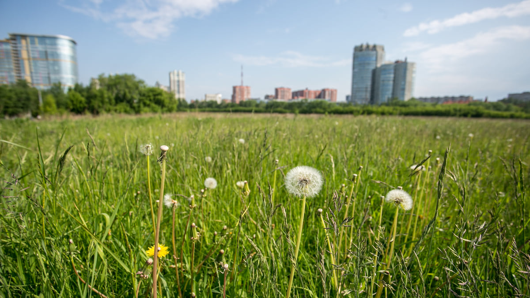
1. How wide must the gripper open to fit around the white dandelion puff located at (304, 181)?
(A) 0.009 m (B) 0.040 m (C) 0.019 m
B
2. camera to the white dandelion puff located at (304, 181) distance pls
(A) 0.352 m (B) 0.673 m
A
